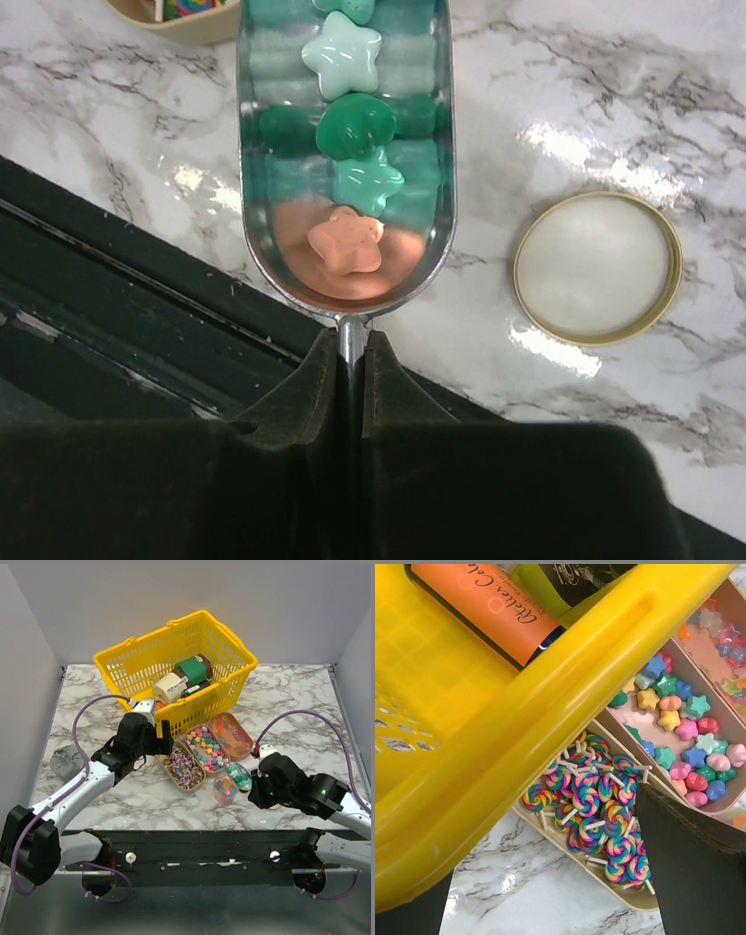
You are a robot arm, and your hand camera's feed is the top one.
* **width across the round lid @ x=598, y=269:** 9 centimetres
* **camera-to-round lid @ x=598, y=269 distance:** 26 centimetres
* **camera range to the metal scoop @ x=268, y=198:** 12 centimetres
